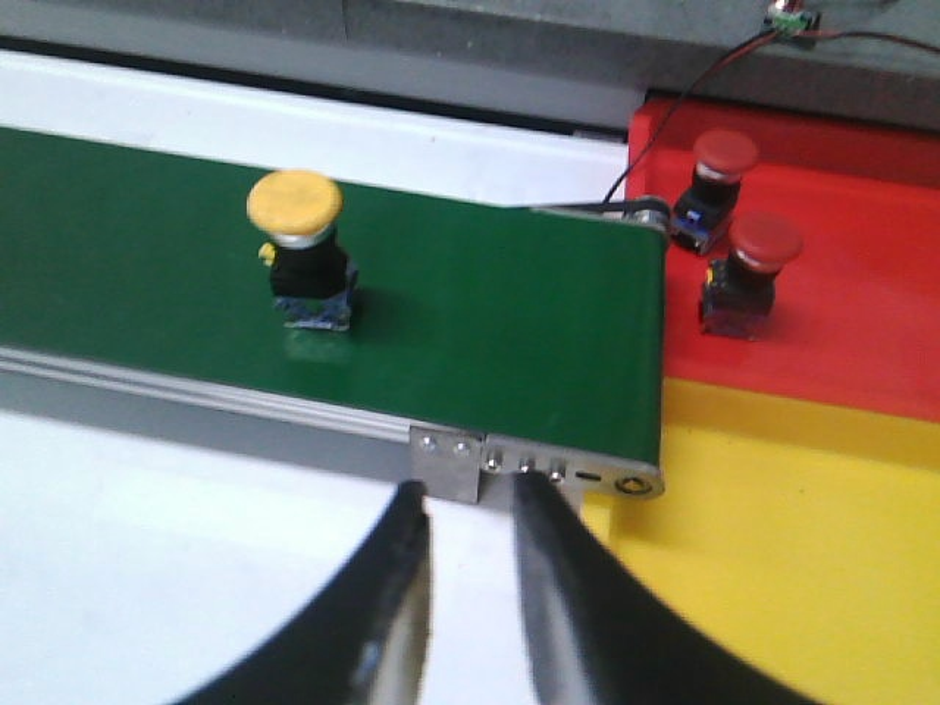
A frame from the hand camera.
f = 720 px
If the robot grabbed the metal bracket at x=448, y=456 when it meant to grab the yellow button at x=295, y=201, did it err to the right or left? -> Right.
Should someone behind the camera, looking the same way, grab the yellow button at x=295, y=201 with their left or right hand to avoid reaching across their body? -> Left.
If a visual-servo error is the metal bracket at x=448, y=456's pixel position minus the red button at x=729, y=153's, does the x part of that error point right or left? -> Left.
